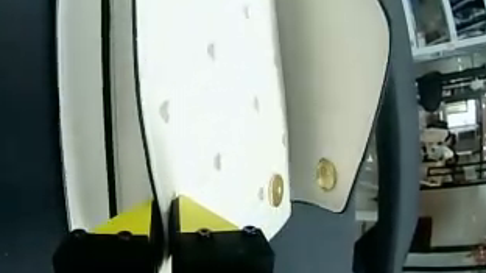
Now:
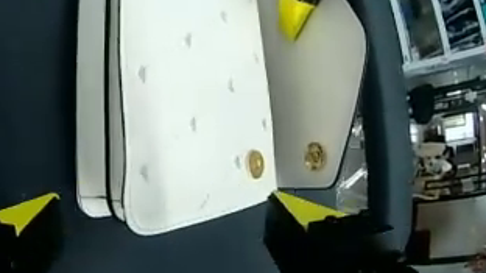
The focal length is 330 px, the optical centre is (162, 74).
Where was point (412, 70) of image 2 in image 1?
[418, 56]
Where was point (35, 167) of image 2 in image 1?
[17, 199]
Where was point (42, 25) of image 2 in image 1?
[22, 13]
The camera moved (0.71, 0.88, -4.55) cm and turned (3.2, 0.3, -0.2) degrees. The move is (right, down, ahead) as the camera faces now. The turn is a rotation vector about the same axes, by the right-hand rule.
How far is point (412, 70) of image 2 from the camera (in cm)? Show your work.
Match in image 1: (418, 56)
Lens distortion: too large to triangulate
Estimated depth ≈ 189.1 cm
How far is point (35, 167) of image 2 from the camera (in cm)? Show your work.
Match in image 1: (17, 199)
Lens distortion: too large to triangulate
Estimated depth ≈ 16.5 cm
